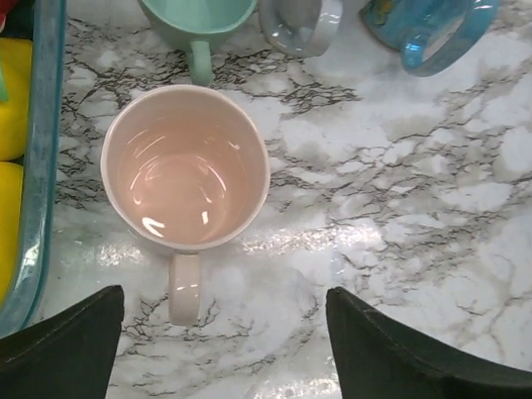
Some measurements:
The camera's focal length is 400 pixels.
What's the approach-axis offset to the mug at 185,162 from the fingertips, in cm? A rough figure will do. Approximately 15 cm.
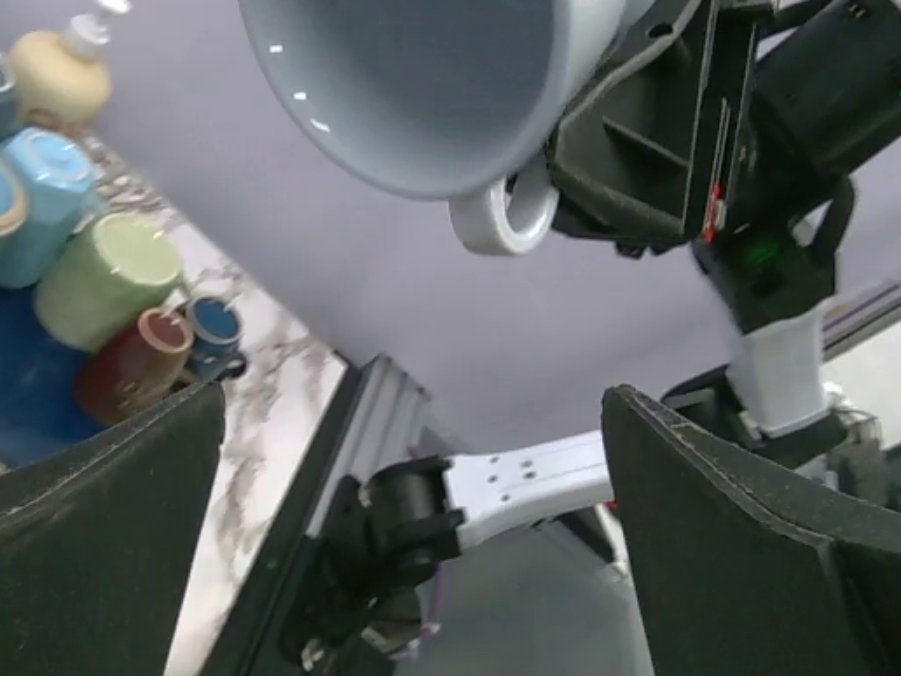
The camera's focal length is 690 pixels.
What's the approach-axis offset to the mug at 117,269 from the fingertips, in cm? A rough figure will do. Approximately 28 cm.
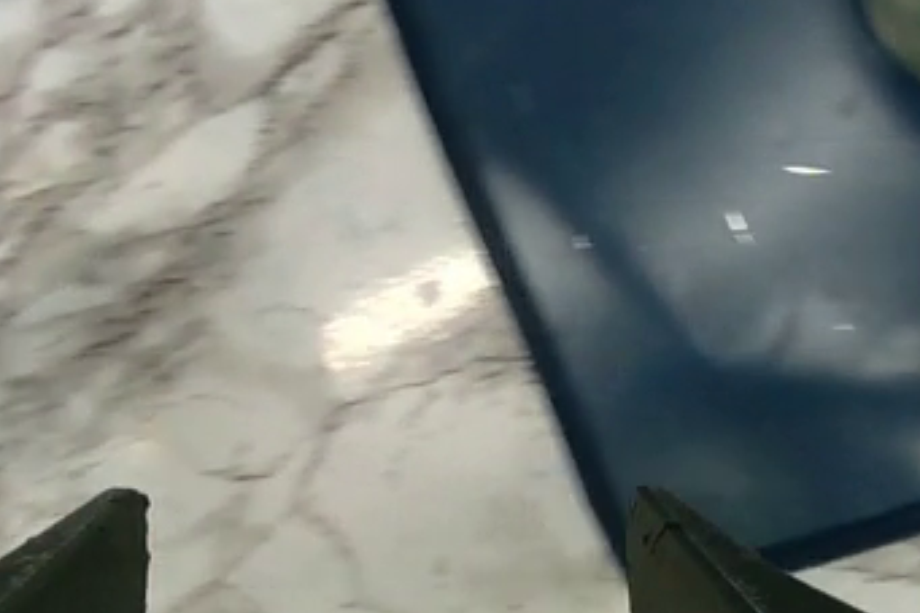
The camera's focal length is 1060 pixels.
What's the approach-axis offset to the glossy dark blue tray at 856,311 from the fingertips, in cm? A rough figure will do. Approximately 12 cm.
